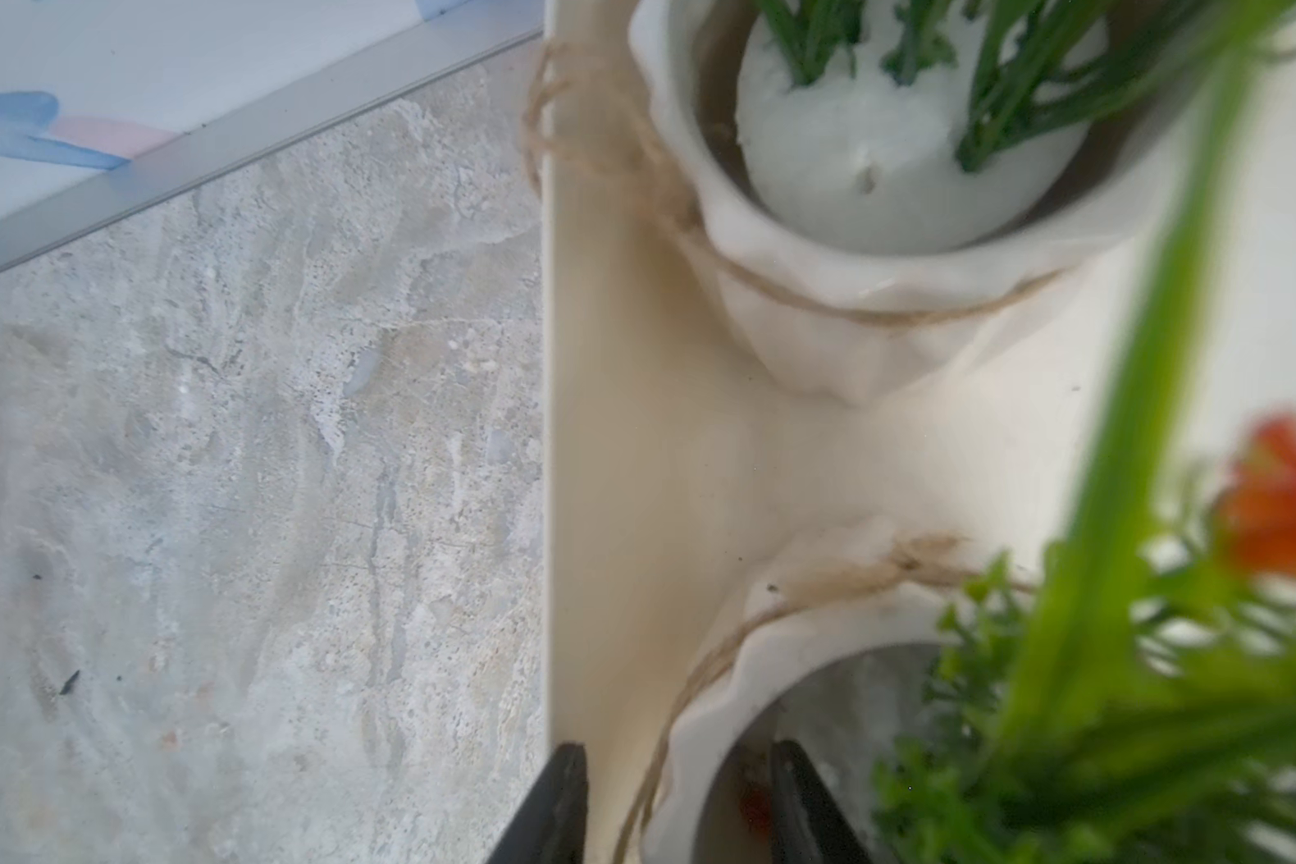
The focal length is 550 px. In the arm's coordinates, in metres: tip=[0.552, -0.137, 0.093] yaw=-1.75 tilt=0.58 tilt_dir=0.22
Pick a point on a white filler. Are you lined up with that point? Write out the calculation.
White filler: at (849, 144)
Where the gripper would land: (678, 762)
Gap right in the image ≈ 0.030 m
Gap up in the image ≈ 0.099 m
Image right, in the arm's axes = (cos(yaw), sin(yaw)) = (cos(-1.75), sin(-1.75)) = (-0.178, -0.984)
Image up, in the arm's axes = (-sin(yaw), cos(yaw)) = (0.984, -0.178)
Move = gap right × image right + gap up × image up = 0.030 × (-0.178, -0.984) + 0.099 × (0.984, -0.178) = (0.092, -0.047) m
New position = tip + move = (0.552, -0.137) + (0.092, -0.047) = (0.644, -0.184) m
Length of the move = √(0.092² + (-0.047)²) = 0.103 m
Lined up (within 0.02 m)? 0.103 ≥ 0.02, so no
